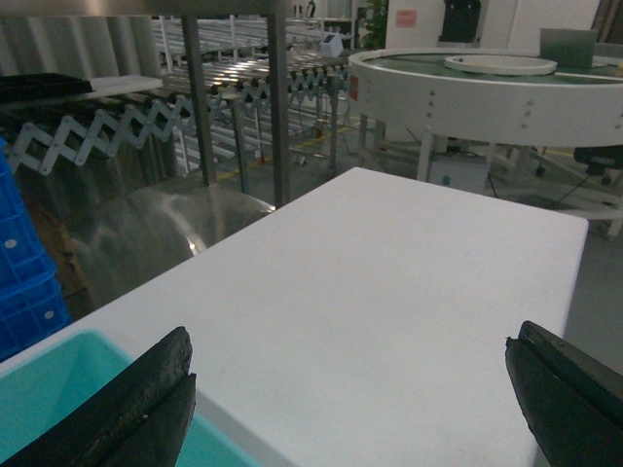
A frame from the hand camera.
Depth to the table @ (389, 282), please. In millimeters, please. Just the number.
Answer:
562
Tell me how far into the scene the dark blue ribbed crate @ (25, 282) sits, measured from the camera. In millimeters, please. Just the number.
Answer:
477
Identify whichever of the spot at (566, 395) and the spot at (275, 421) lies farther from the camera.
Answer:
spot at (275, 421)
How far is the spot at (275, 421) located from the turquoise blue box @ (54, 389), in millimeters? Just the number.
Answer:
187
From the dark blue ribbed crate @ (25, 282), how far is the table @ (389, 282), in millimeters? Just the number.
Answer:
466
